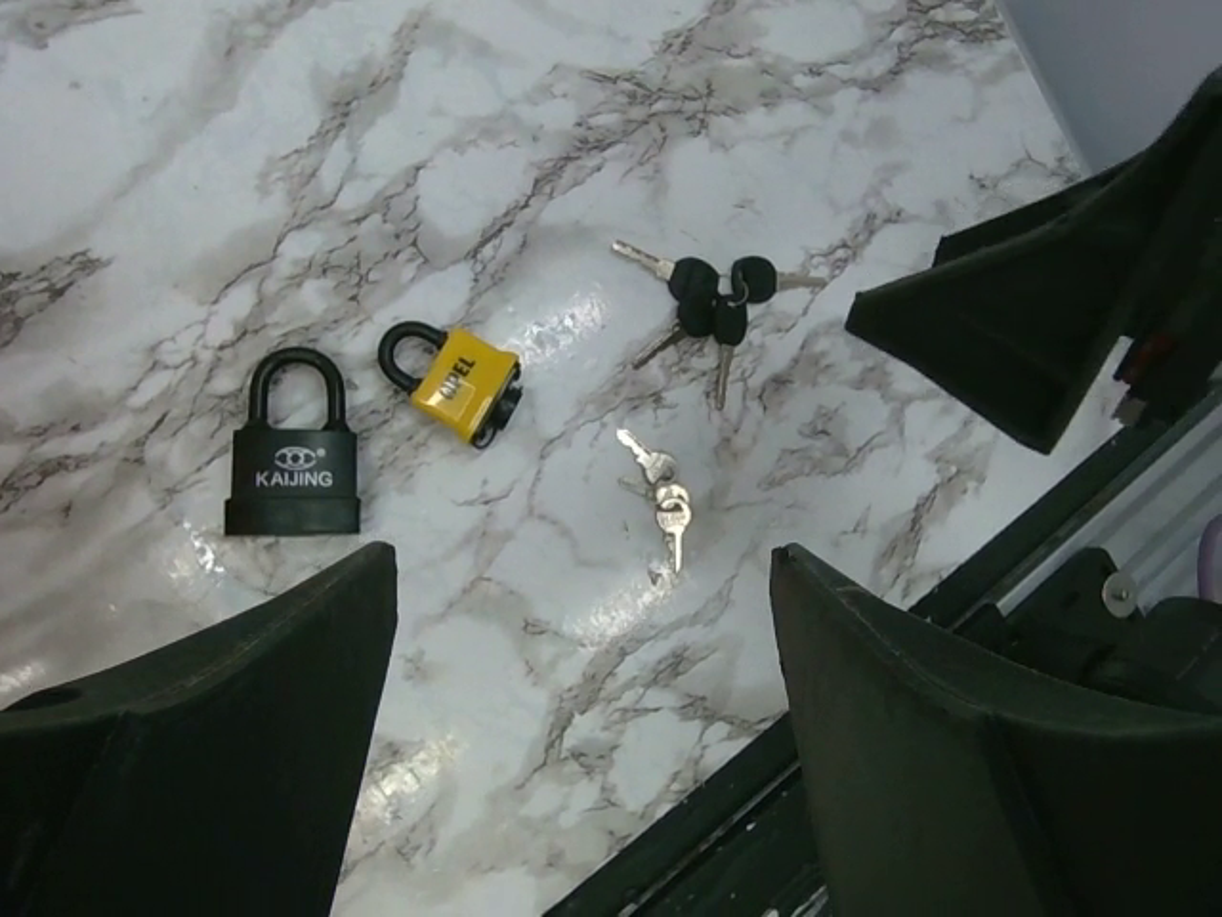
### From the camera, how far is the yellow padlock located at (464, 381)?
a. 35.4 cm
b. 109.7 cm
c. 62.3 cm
a.

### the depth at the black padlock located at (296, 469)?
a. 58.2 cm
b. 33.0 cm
b.

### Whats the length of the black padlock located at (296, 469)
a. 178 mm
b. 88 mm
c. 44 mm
b.

